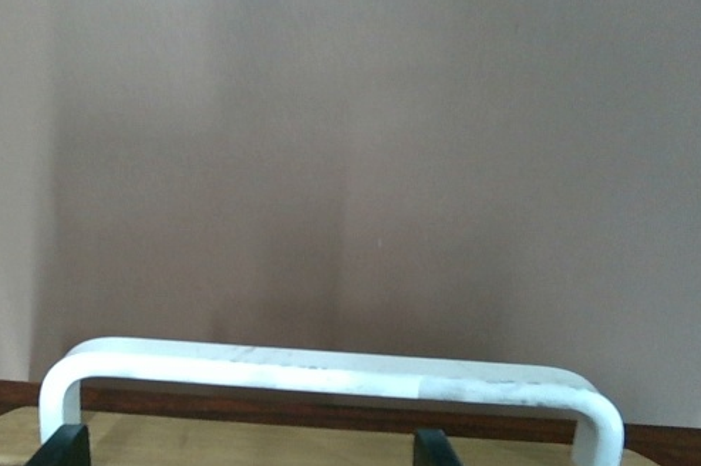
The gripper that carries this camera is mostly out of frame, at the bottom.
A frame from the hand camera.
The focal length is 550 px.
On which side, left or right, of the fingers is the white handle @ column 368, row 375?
Pretty sure it's right.
